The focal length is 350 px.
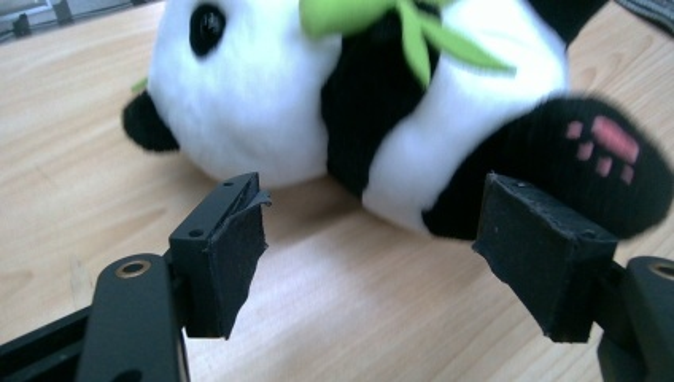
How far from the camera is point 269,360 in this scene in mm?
167

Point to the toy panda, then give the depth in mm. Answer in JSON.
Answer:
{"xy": [358, 96], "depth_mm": 140}

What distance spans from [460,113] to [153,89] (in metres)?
0.143

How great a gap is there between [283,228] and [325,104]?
8.4 centimetres

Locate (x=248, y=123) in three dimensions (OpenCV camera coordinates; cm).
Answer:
(-3.8, -2.9, 14.9)

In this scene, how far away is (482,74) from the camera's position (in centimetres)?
12.3

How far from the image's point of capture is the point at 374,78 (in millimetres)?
135

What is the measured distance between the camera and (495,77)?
4.83 inches

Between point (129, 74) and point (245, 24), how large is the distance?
0.526 feet

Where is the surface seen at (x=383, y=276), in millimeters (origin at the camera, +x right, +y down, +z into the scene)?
(26, 47, 191)

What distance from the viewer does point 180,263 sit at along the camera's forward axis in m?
0.069

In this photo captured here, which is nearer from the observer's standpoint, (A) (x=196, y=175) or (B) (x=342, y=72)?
(B) (x=342, y=72)

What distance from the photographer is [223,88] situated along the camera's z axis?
14.7 centimetres

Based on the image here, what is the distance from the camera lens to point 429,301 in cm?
18.7

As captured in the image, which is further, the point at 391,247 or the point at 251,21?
the point at 391,247

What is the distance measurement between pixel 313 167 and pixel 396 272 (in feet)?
0.249

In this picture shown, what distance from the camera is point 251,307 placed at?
0.586ft

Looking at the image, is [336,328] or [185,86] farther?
[336,328]
